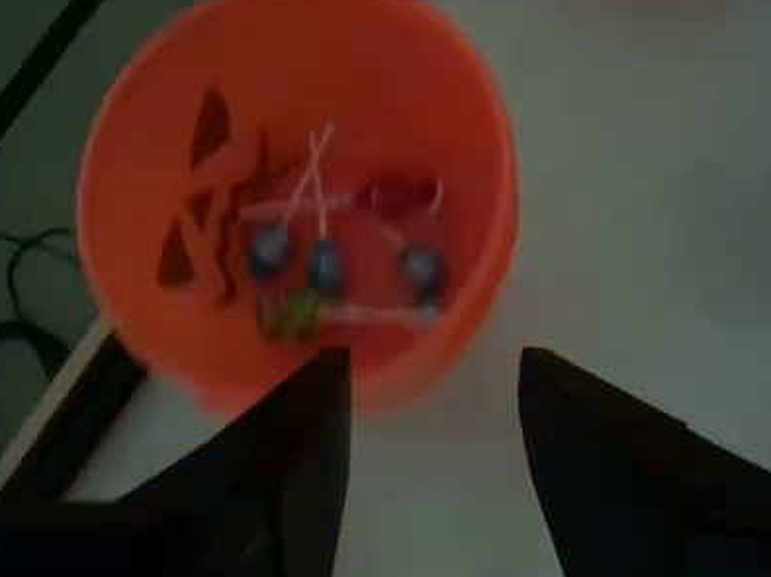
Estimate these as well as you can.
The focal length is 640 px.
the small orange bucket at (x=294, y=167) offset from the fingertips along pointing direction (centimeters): 20.8
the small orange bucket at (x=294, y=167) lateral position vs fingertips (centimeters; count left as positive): 5.5
